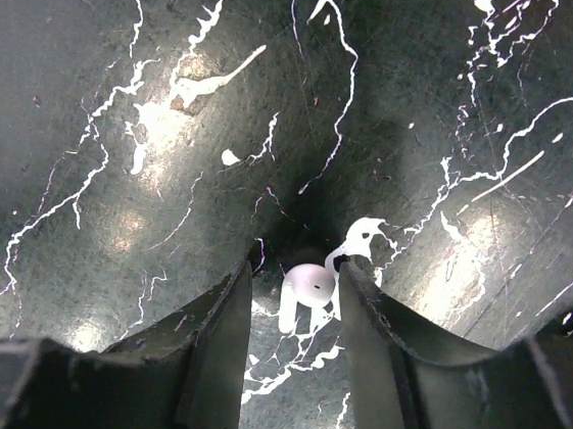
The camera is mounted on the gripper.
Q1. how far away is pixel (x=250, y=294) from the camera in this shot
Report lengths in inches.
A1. About 5.6 in.

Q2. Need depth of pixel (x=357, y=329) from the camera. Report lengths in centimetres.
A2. About 9.9 cm.

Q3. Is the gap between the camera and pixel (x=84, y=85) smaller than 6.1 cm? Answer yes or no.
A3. No

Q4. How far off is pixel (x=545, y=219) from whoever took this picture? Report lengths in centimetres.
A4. Somewhere near 14.1 cm.

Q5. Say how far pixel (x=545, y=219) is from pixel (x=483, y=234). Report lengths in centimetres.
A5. Approximately 2.3 cm.

